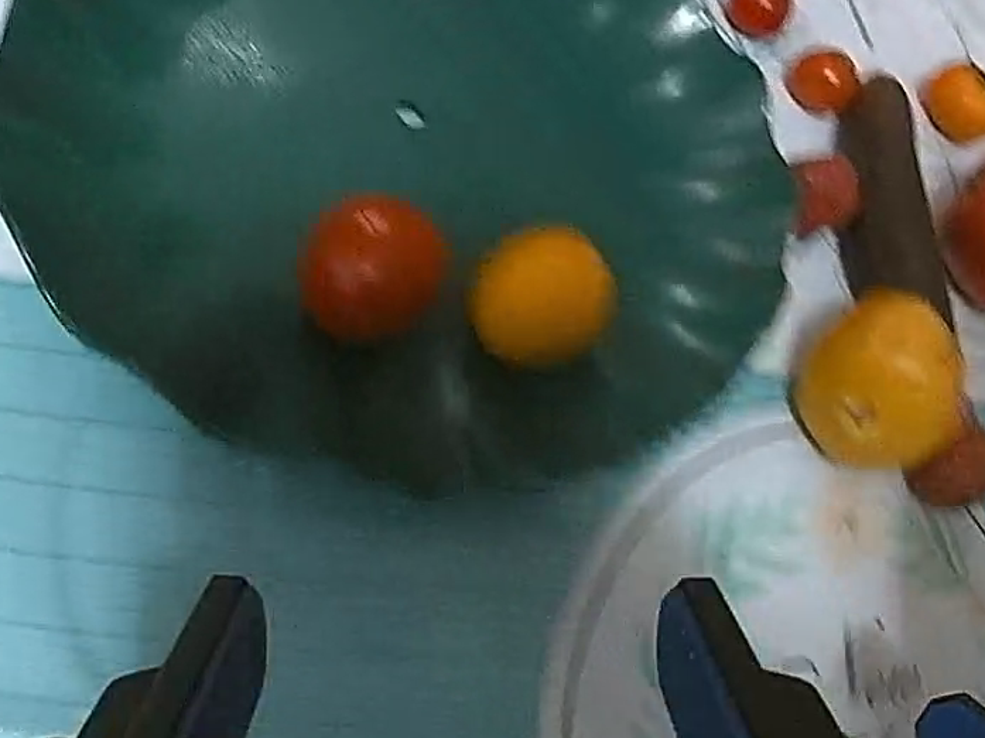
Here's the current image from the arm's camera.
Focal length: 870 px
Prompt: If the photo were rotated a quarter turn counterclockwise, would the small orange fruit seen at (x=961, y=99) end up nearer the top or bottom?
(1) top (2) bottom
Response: (1)

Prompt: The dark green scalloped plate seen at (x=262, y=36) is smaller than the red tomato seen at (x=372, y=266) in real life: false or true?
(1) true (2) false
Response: (2)

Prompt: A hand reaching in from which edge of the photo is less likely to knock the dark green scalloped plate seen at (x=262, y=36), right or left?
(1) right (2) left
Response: (1)

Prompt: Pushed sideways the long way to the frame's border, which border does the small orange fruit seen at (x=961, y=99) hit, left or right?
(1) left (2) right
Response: (1)

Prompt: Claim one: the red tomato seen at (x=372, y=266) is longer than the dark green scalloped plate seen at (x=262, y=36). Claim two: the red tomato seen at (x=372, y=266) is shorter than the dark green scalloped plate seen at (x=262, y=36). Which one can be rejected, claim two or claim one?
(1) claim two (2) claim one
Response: (2)

